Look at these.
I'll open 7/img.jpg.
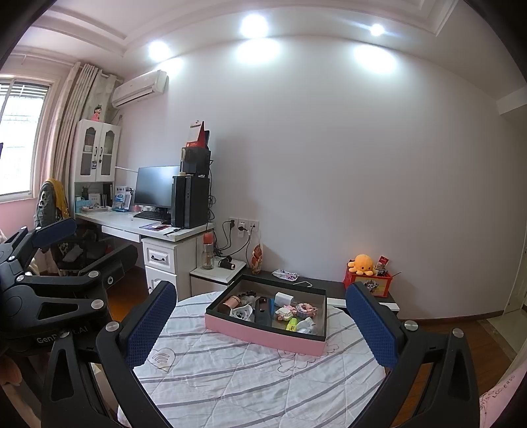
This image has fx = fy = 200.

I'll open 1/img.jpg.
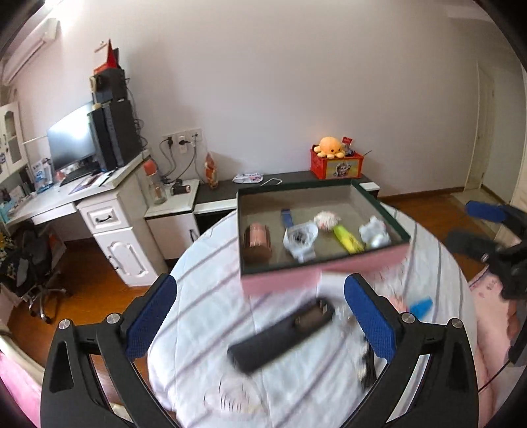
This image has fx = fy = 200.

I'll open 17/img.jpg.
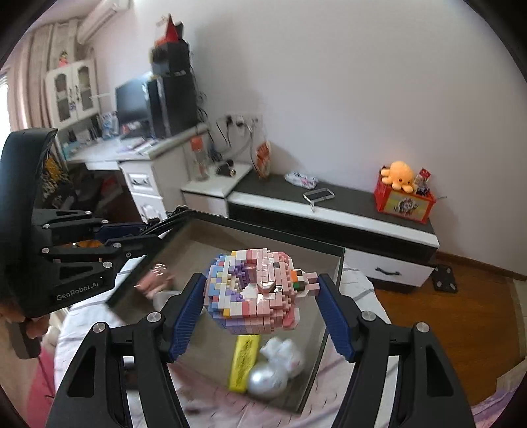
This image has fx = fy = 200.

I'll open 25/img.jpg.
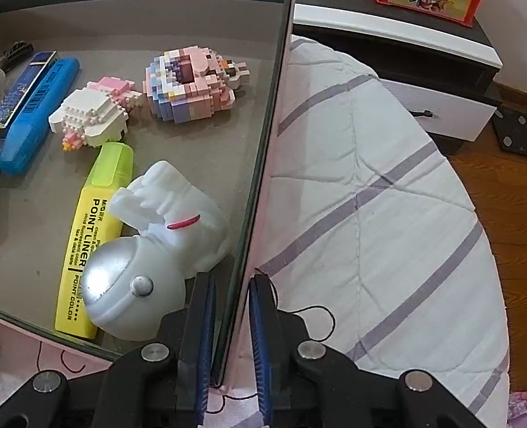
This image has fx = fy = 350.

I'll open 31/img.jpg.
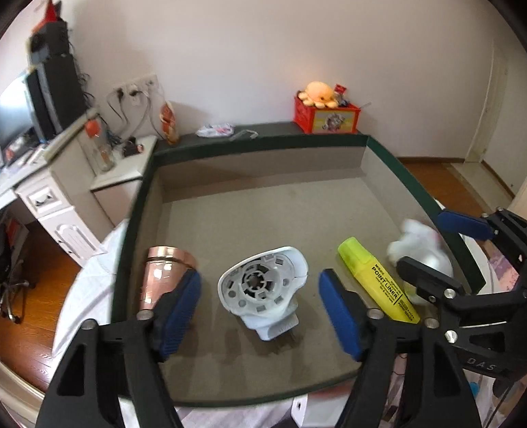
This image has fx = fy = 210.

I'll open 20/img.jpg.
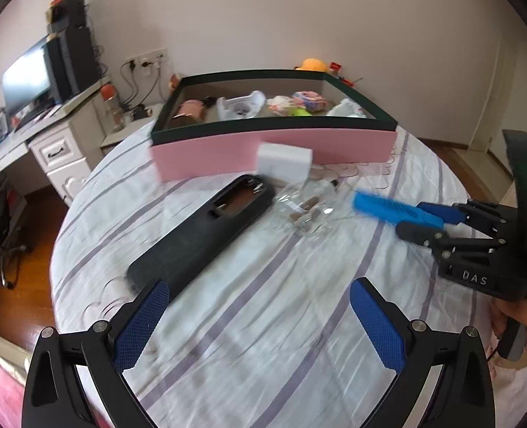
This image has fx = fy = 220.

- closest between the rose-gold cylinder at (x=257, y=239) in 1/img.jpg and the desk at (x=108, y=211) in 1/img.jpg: the rose-gold cylinder
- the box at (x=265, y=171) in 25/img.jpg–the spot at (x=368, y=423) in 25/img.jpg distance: 0.1m
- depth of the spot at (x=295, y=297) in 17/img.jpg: 0.1m
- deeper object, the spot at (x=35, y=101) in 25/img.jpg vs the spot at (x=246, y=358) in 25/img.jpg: the spot at (x=35, y=101) in 25/img.jpg
